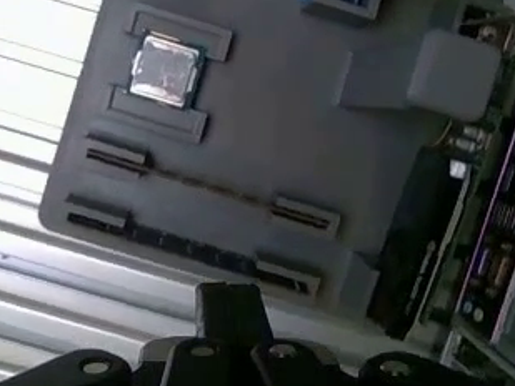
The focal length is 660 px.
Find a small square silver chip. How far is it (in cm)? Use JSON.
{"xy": [167, 67], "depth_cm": 35.5}
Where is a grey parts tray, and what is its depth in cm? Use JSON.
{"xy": [222, 155], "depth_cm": 36.7}
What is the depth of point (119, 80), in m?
0.362
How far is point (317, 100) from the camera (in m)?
0.367
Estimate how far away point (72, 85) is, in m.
0.373
